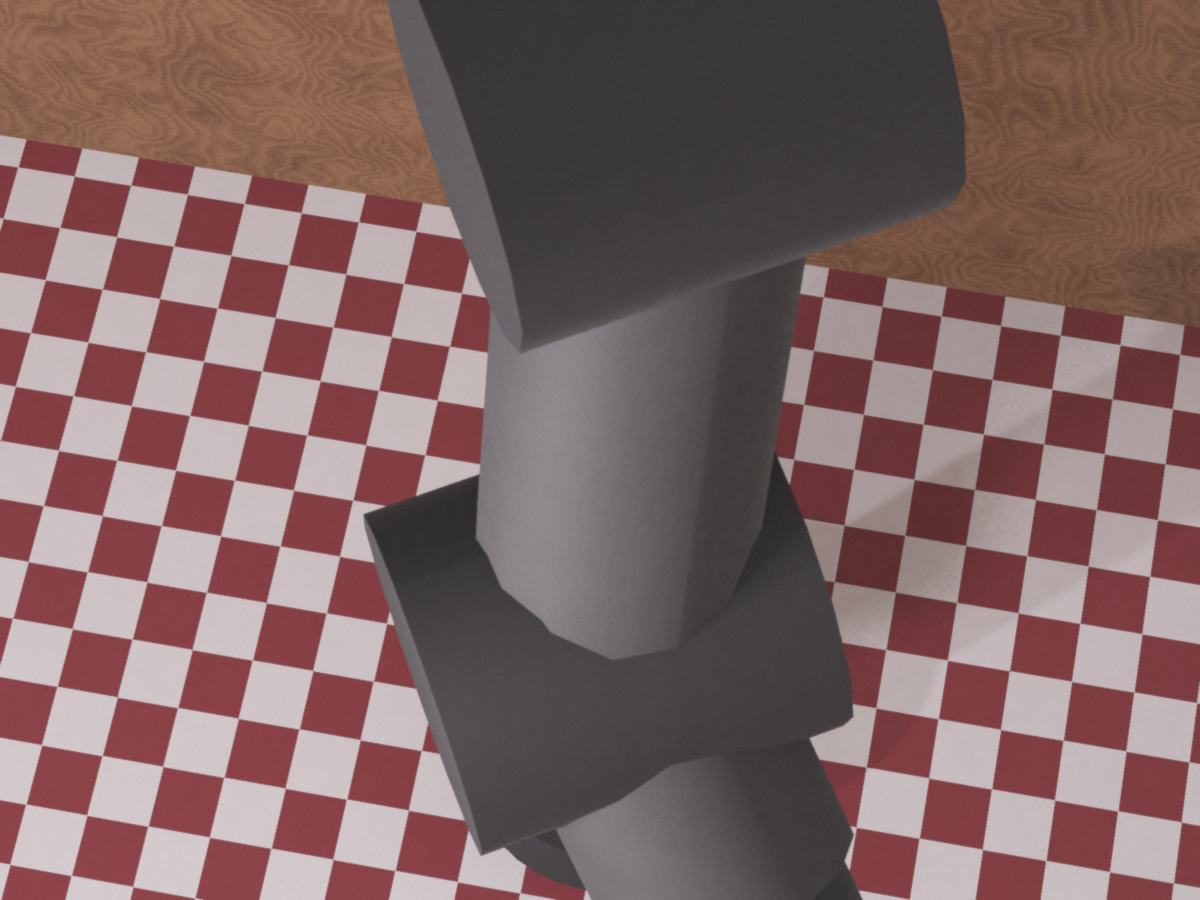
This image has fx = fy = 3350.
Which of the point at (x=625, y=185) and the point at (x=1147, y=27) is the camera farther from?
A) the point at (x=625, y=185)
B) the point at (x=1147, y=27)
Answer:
B) the point at (x=1147, y=27)
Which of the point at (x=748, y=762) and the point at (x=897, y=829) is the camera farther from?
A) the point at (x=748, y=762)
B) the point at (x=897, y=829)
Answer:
B) the point at (x=897, y=829)
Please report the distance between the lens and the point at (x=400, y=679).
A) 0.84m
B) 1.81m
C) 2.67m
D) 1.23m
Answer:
D) 1.23m
